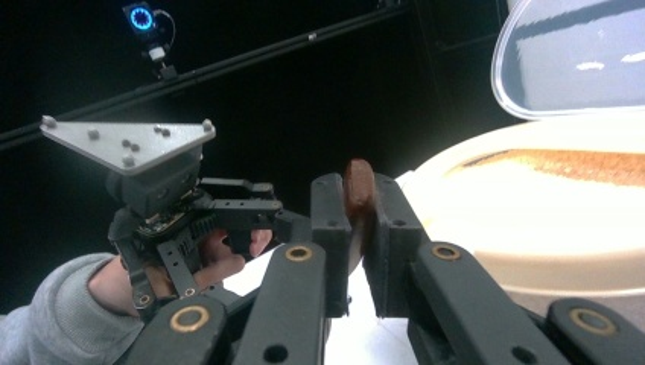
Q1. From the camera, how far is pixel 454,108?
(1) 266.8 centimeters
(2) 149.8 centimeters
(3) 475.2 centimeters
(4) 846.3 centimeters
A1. 2

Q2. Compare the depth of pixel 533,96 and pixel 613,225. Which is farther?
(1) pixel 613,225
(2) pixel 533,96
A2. 2

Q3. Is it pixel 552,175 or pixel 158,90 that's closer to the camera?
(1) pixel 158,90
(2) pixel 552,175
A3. 2

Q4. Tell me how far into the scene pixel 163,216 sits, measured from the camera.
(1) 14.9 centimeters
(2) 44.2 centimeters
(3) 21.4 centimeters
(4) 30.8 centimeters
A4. 3

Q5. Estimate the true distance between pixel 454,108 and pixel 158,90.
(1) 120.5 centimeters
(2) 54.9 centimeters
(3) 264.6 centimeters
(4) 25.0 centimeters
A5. 1

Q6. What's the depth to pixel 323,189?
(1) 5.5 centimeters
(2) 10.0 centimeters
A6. 2

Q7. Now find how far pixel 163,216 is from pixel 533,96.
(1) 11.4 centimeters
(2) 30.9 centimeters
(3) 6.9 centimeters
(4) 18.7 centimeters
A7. 2

